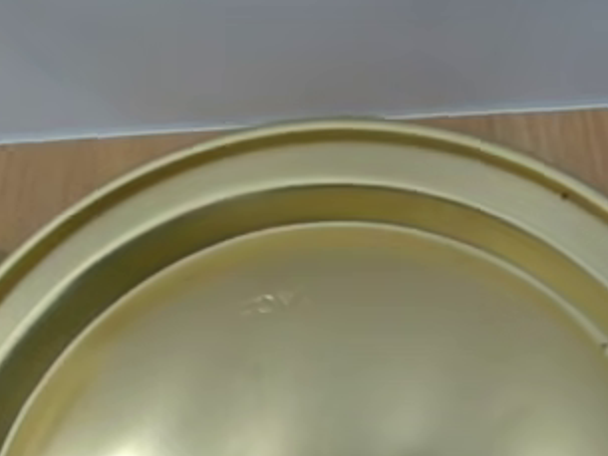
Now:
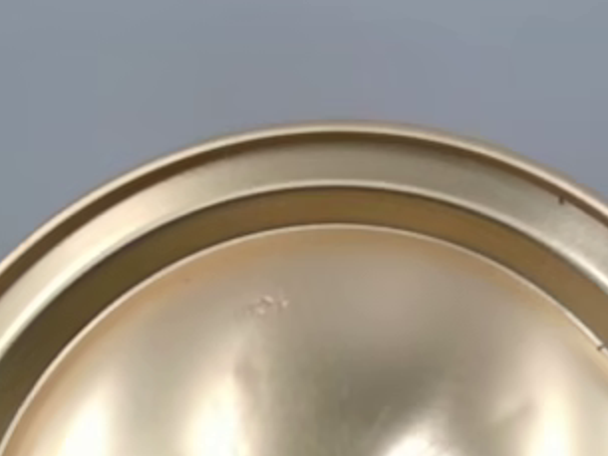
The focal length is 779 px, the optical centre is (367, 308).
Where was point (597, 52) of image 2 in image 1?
out of view
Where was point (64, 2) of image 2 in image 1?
out of view
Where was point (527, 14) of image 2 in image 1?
out of view
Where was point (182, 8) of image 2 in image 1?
out of view
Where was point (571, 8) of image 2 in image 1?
out of view
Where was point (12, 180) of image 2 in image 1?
out of view
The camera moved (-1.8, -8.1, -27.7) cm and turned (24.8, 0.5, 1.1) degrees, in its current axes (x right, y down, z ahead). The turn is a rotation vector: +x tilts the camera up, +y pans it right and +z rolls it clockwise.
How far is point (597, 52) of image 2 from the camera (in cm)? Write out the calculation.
Match in image 1: out of view, so can't triangulate
Estimated depth ≈ 24.6 cm
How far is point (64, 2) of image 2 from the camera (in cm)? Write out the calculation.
Match in image 1: out of view, so can't triangulate
Estimated depth ≈ 21.9 cm
